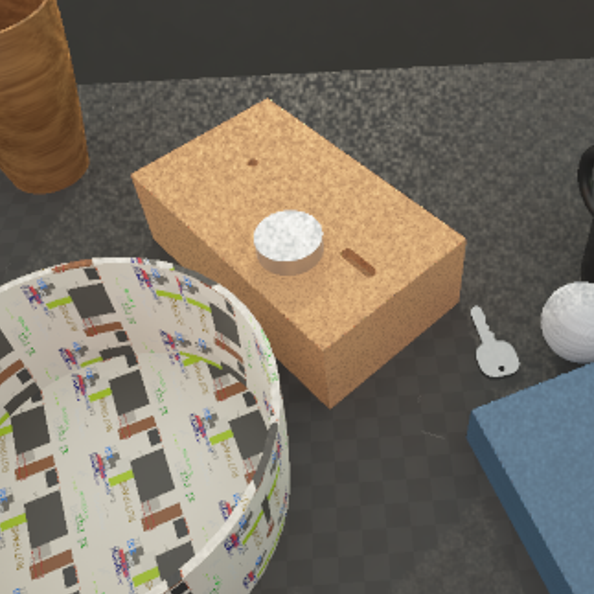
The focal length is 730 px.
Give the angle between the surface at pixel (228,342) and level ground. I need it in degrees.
87
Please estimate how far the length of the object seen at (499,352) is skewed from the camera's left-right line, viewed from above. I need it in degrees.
80
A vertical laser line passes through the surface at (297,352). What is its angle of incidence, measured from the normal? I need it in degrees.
90
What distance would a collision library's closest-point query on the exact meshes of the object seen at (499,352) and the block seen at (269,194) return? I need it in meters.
0.010
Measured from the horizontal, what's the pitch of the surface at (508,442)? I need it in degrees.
0
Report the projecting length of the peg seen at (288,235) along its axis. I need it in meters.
0.012
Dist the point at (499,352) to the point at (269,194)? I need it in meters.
0.165
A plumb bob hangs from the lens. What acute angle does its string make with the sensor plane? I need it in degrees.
52
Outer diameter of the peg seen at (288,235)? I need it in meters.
0.037
